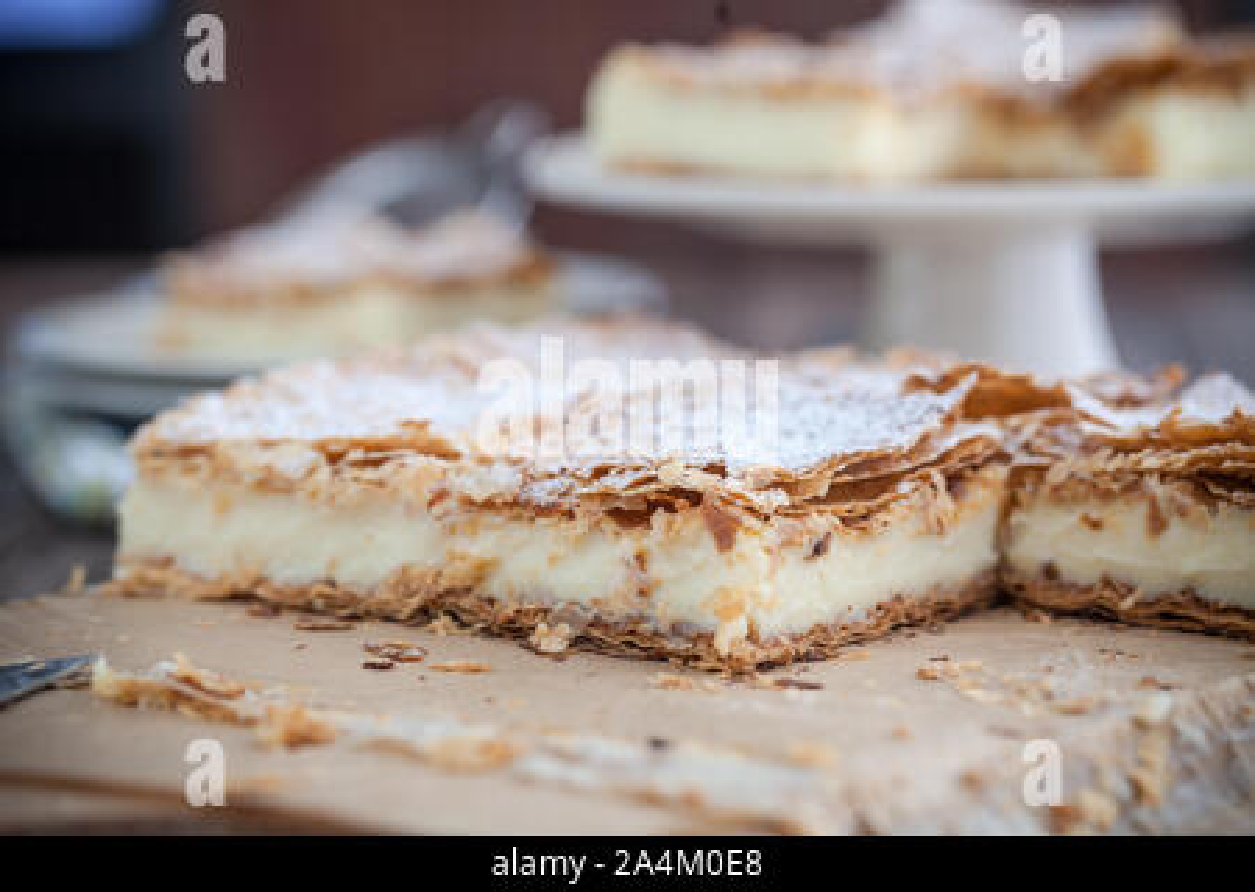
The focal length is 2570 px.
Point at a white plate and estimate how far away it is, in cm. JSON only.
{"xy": [138, 352], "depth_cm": 70.8}
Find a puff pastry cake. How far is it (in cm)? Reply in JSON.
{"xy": [347, 285], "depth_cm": 74.7}
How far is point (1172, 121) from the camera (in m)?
0.690
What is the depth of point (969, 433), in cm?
53.9
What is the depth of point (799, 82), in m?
0.703
